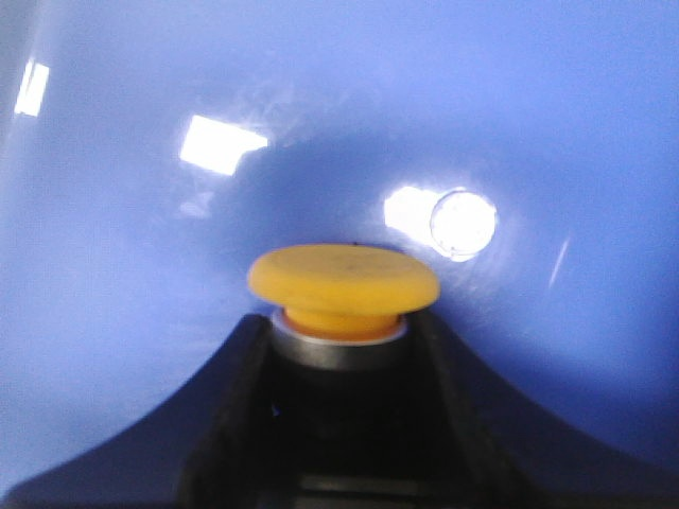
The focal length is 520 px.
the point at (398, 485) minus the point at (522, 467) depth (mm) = 33
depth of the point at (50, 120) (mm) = 118
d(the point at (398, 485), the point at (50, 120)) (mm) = 107
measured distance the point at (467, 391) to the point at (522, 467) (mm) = 20
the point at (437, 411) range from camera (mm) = 89
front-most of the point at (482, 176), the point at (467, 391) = point at (467, 391)
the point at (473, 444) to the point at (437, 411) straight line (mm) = 14
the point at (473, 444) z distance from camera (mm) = 76
